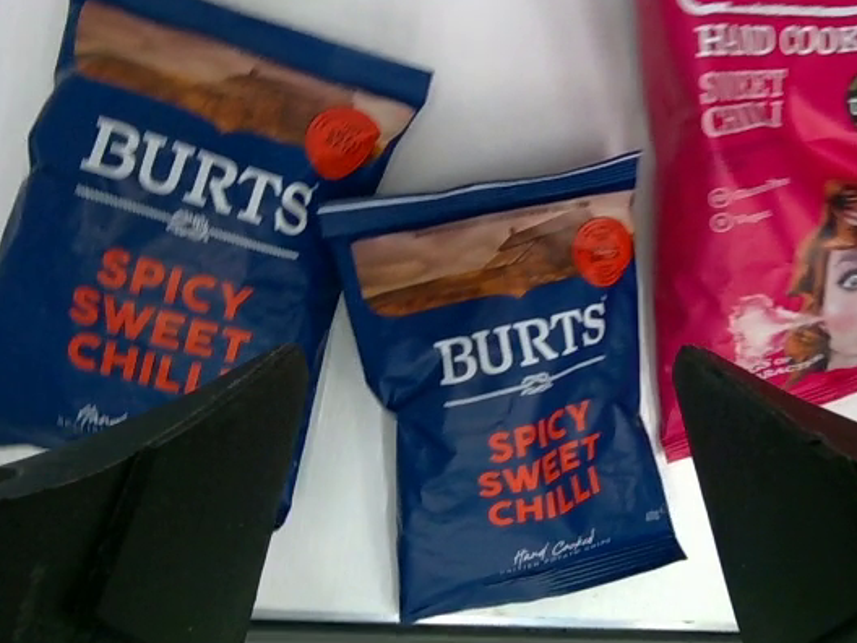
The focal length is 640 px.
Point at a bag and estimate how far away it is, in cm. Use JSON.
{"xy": [490, 294], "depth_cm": 25.5}
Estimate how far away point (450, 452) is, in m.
0.255
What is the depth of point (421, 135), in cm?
28.0
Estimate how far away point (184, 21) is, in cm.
23.5
